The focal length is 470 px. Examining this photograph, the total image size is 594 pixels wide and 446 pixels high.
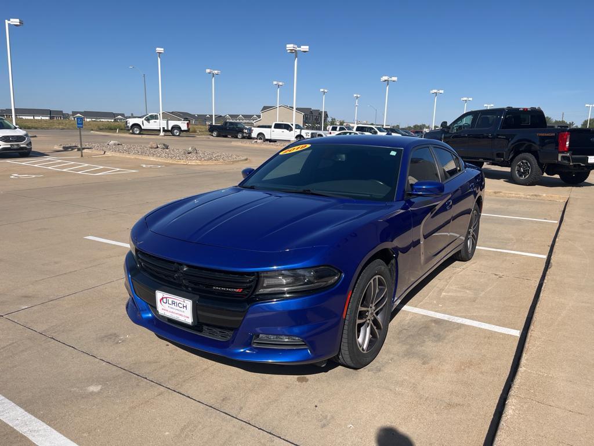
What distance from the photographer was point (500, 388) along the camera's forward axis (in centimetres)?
308

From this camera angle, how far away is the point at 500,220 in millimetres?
8680

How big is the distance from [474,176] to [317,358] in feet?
13.2

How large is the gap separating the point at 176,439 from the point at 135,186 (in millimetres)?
10126

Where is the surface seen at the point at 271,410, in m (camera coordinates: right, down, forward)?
(-0.16, 1.12, 2.81)

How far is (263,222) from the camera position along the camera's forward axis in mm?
3213

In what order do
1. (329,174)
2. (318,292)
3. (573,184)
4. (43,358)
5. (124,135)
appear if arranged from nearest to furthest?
(318,292), (43,358), (329,174), (573,184), (124,135)

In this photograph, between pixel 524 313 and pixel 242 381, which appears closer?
pixel 242 381

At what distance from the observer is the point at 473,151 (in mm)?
14539

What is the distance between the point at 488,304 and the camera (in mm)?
4551

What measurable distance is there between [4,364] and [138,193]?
7854 mm

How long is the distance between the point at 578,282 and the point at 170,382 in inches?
167

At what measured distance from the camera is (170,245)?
3.06 m

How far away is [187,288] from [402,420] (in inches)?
59.6

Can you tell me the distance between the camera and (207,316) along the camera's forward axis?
112 inches

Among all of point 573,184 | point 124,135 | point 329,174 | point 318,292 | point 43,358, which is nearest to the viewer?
point 318,292

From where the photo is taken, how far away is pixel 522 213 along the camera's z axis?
9.54 metres

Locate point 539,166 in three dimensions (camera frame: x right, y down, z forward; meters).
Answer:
(6.80, -1.58, 13.09)

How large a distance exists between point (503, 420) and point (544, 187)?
12.7 meters

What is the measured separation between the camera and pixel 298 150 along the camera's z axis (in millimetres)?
4766

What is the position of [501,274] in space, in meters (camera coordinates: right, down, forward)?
(2.39, 0.61, 5.46)

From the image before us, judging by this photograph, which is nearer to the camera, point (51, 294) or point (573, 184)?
point (51, 294)

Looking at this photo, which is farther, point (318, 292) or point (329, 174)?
point (329, 174)
